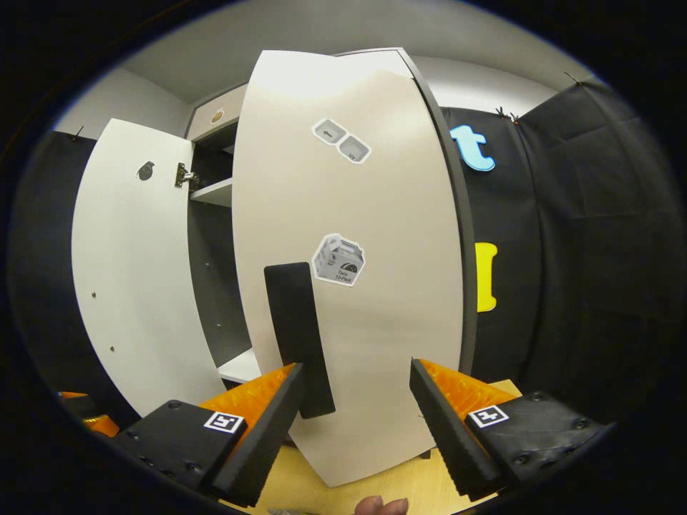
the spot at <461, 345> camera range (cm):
27
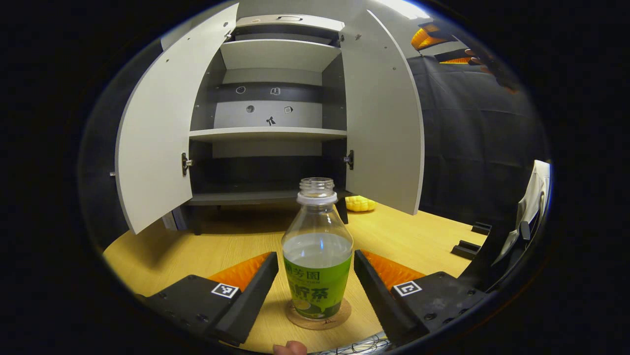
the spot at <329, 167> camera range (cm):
59
